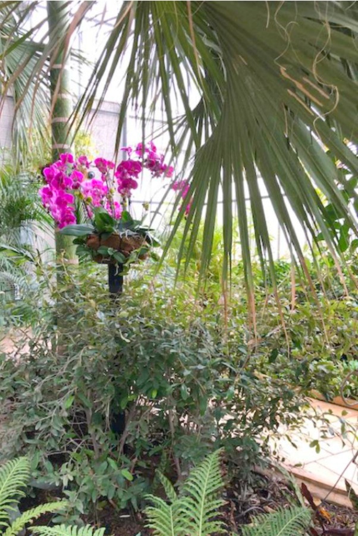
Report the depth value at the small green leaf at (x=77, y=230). roughly 377 cm
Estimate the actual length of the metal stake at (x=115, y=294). roughly 95 cm
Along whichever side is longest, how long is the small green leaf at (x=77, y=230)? roughly 19 cm
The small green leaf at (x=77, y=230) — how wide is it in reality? roughly 6 cm
